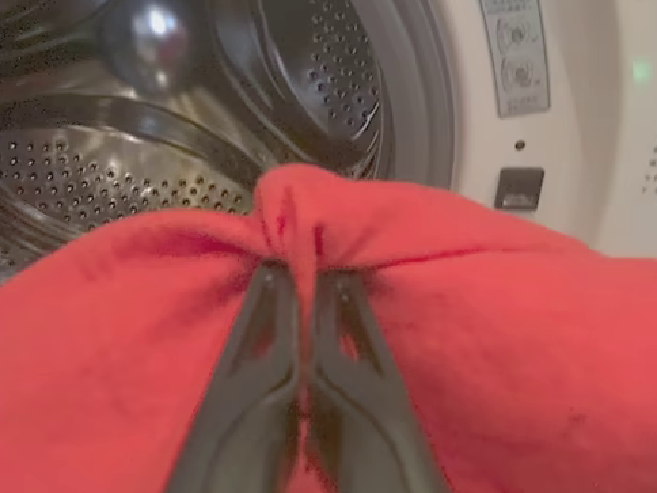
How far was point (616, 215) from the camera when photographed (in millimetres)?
312

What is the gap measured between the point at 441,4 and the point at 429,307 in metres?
0.204

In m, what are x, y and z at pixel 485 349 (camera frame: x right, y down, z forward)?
(0.022, 0.015, 0.098)

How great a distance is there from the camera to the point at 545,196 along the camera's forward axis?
0.322 m

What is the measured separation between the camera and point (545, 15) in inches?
10.91

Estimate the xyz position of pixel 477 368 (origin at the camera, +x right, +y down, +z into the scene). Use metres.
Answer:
(0.021, 0.017, 0.098)

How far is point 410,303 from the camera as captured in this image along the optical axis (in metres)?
0.102

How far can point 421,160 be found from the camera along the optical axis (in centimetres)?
30.3

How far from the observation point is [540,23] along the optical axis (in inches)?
10.98

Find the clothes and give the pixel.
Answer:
(546, 406)

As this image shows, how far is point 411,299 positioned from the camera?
0.102 m

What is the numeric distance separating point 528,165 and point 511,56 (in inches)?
2.13

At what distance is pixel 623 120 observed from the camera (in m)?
0.288
